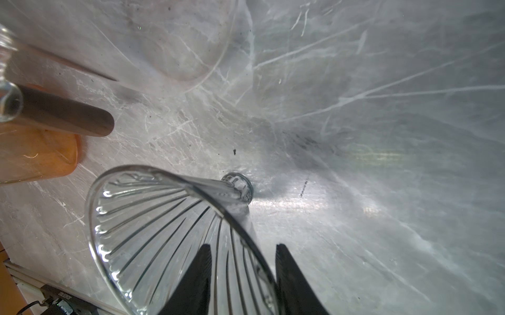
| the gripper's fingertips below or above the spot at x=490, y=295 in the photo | above |
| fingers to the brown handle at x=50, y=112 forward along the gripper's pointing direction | 1.5 inches |
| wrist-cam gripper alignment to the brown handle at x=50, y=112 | 4.3 inches to the left, 2.4 inches up |
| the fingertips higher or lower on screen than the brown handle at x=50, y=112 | lower |
